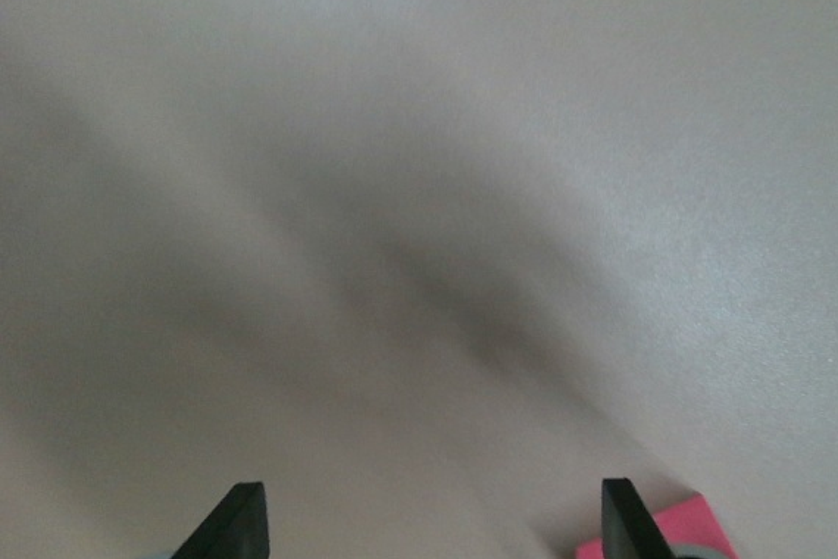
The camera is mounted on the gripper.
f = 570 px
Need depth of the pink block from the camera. 0.223 meters
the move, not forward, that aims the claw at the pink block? right: 0.096 meters, then down: 0.043 meters
